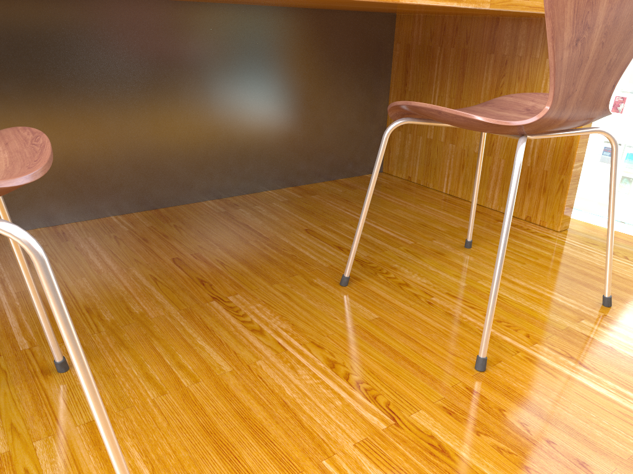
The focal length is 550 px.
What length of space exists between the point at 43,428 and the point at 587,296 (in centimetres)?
105

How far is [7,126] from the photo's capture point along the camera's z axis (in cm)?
129

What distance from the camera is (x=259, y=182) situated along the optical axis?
1.76m

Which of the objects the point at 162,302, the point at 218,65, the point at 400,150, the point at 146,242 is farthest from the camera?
the point at 400,150

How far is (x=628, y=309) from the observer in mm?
1122

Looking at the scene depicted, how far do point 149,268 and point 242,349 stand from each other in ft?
1.28

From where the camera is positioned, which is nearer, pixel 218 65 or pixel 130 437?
pixel 130 437

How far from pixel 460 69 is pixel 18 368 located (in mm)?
1435

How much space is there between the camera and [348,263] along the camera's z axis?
45.3 inches

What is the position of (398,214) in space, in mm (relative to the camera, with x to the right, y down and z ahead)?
(242, -67, 1621)

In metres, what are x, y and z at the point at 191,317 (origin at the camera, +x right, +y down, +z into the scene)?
(-0.23, 0.15, 1.02)

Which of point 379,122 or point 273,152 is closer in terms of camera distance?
point 273,152

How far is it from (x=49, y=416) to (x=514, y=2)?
1116mm

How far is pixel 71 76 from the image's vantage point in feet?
4.38

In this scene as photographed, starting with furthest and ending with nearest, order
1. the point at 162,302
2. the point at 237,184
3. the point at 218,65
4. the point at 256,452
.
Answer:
the point at 237,184
the point at 218,65
the point at 162,302
the point at 256,452

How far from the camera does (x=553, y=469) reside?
2.31 feet

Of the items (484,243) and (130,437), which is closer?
(130,437)

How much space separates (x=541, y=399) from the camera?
839 mm

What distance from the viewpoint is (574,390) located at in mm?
862

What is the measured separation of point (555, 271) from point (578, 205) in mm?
420

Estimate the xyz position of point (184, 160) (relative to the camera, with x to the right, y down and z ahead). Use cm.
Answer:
(-38, -22, 158)

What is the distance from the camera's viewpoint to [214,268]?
1222 mm

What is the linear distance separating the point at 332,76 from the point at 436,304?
97 centimetres
